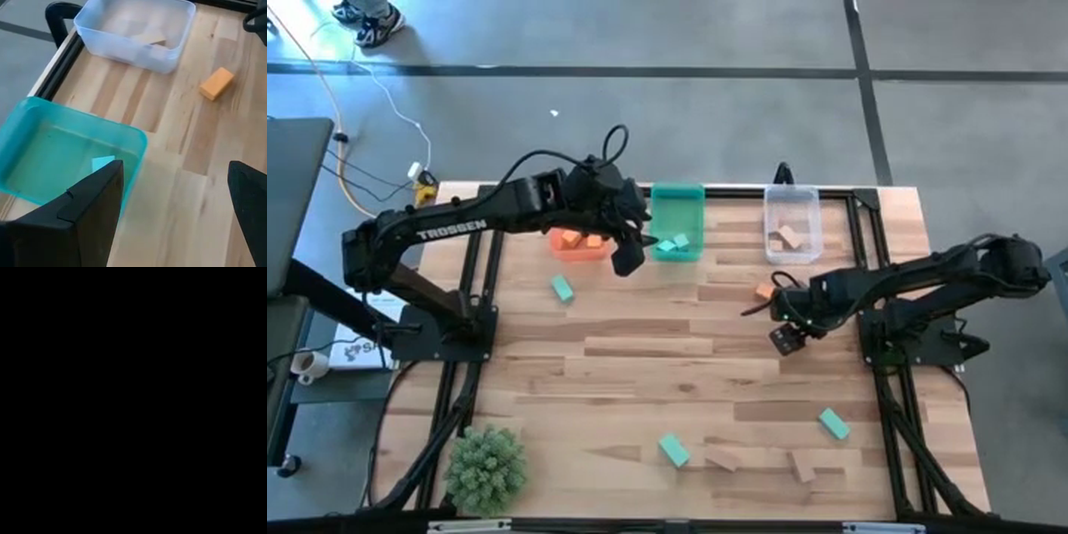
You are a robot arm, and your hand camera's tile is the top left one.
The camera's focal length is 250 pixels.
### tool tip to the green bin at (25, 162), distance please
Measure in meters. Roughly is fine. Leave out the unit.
0.32

